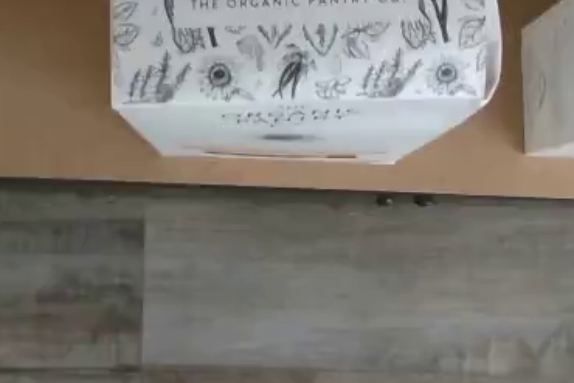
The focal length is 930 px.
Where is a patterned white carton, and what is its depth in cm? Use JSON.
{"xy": [276, 37], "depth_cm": 29.6}
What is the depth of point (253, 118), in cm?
32.2
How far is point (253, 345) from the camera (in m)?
0.54
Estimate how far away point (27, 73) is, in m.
0.49
